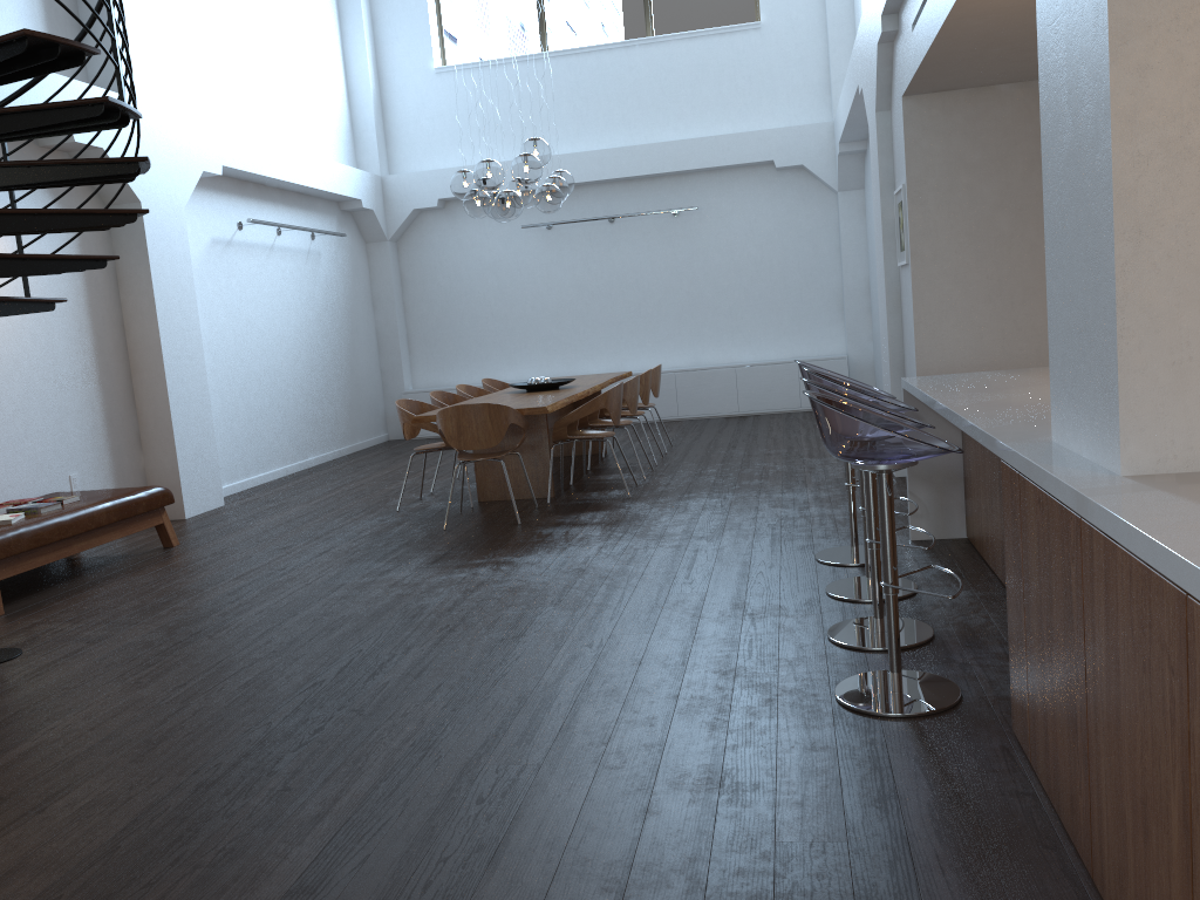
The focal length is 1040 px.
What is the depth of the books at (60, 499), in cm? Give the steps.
Opposite edges: (39, 498), (81, 501)
Actual span ≈ 26.7 cm
Span in pixels = sqrt((81 - 39)^2 + (501 - 498)^2) = 42 px
Distance = focal length * actual span / span in pixels = 1040 * 26.7 / 42 = 661.1 cm
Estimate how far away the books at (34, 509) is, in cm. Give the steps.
Opposite edges: (6, 510), (62, 507)
Actual span ≈ 34.7 cm
Span in pixels = sqrt((62 - 6)^2 + (510 - 507)^2) = 56 px
Distance = focal length * actual span / span in pixels = 1040 * 34.7 / 56 = 644.4 cm
